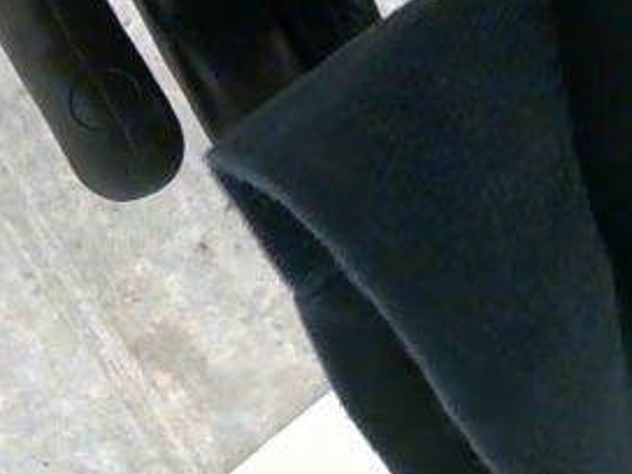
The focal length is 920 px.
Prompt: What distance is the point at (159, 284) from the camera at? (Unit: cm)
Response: 69.5 cm

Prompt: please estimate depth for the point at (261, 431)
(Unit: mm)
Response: 713 mm

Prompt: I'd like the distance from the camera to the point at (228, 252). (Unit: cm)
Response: 72.1 cm

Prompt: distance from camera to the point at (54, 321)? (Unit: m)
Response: 0.660 m

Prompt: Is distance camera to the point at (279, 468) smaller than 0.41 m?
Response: No

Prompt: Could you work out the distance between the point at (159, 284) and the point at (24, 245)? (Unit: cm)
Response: 10.0 cm

